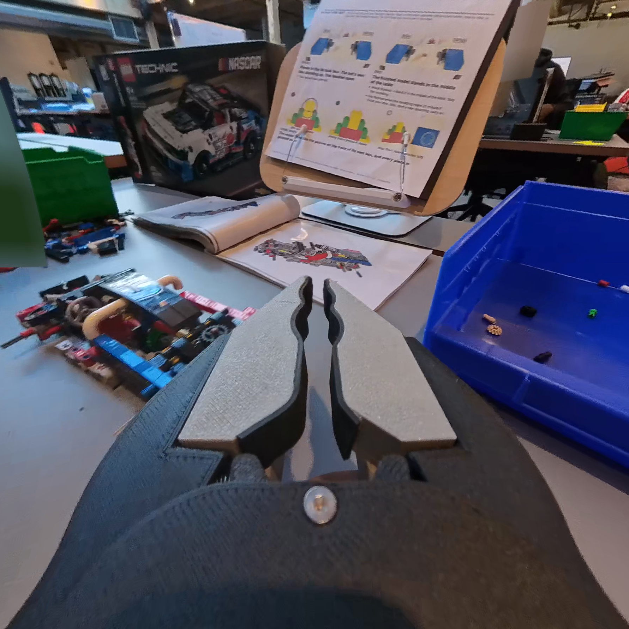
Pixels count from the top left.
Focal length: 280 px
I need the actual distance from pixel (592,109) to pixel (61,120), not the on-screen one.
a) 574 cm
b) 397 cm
a
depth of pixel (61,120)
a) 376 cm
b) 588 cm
a
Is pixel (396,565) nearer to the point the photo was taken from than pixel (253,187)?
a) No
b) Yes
b
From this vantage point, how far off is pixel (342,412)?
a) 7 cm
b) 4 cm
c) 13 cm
a
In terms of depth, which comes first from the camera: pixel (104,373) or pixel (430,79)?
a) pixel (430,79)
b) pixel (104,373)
b
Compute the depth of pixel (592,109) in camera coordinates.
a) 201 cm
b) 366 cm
a
